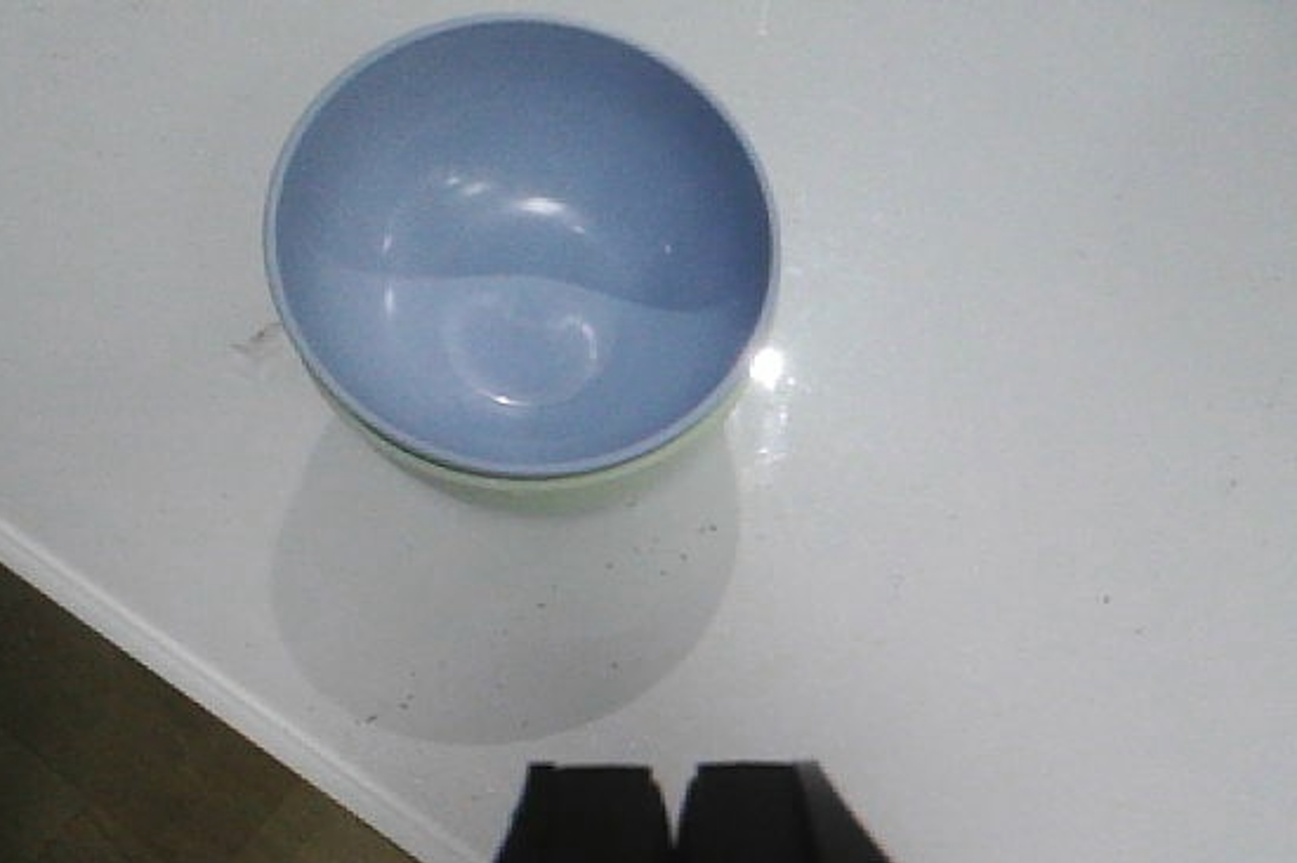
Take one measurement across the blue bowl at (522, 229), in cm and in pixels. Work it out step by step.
Physical span ≈ 13.4 cm
Edge pixels: (267, 248), (774, 248)
Span in the image = 774 − 267 = 507 px
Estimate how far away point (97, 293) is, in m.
0.389
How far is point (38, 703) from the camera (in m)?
1.086
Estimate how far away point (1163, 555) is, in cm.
35.8
